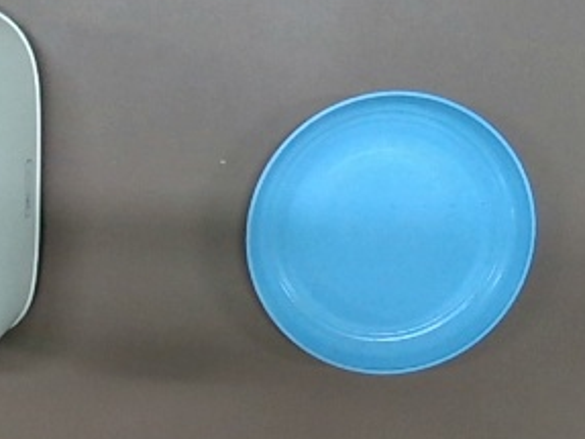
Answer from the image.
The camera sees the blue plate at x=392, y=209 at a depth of 556 mm.
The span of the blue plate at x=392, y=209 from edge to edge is 198 mm.
